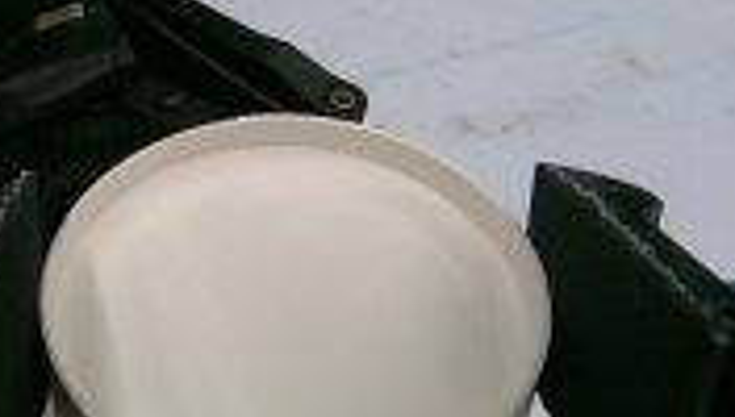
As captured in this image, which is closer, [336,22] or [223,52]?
[223,52]

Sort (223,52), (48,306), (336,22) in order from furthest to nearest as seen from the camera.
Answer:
(336,22)
(223,52)
(48,306)

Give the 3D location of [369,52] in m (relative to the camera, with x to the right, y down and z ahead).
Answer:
(-0.001, -0.076, 0.458)

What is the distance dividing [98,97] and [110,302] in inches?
3.64

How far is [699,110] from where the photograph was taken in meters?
0.43

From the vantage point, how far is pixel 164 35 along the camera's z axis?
182 millimetres

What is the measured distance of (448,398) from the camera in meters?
0.09

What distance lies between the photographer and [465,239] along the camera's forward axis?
100mm

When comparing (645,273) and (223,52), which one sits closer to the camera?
(645,273)

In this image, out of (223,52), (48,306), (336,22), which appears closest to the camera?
(48,306)

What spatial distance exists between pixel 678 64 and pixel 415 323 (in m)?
0.40

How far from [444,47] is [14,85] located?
1.055 ft

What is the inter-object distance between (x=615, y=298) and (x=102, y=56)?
0.388ft

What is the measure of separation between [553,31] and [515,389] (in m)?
0.41

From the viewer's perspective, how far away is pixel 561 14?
49.6cm

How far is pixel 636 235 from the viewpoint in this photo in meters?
0.09

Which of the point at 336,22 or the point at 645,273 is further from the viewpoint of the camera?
the point at 336,22

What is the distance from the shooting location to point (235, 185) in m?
0.10

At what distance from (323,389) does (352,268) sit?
0.050 feet

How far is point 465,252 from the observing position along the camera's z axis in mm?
99

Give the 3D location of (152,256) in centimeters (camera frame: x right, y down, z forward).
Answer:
(-2.3, 0.5, 9.4)

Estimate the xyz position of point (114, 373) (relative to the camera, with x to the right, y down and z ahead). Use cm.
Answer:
(-2.5, 1.6, 8.5)

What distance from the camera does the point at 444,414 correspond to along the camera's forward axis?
3.35 inches
